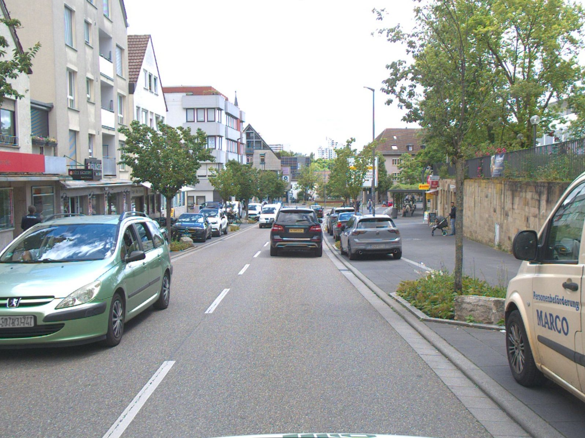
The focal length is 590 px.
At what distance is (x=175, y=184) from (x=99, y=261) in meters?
18.4

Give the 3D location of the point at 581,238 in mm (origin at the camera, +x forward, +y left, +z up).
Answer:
(4313, -2125, -135)

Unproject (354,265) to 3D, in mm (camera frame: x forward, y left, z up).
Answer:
(17476, -1828, -1319)

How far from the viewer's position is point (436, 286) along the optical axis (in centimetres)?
989

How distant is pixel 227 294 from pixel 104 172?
23.5 meters

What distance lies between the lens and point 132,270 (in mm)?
7625

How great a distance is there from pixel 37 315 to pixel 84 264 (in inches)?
41.1

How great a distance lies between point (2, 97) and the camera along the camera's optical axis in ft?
29.8

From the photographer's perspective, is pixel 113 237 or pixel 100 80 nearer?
pixel 113 237

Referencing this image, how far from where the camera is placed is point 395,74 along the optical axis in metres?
10.5

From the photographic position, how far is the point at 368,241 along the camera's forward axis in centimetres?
1879

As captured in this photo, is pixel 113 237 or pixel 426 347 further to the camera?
pixel 113 237

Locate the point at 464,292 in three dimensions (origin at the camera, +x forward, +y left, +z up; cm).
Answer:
(1000, -292, -119)

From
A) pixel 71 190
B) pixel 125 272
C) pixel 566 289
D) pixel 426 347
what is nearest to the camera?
pixel 566 289

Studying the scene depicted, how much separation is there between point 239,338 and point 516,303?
10.9 ft

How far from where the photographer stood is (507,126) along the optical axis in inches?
1288

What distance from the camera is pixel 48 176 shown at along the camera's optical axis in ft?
79.5

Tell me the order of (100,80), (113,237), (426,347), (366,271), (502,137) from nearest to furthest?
(426,347) < (113,237) < (366,271) < (100,80) < (502,137)

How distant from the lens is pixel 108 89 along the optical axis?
34744 mm

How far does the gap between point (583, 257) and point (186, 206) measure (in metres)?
67.0

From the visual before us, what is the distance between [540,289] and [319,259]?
15127 mm

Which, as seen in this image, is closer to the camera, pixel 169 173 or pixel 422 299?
pixel 422 299

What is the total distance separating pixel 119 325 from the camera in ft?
23.1
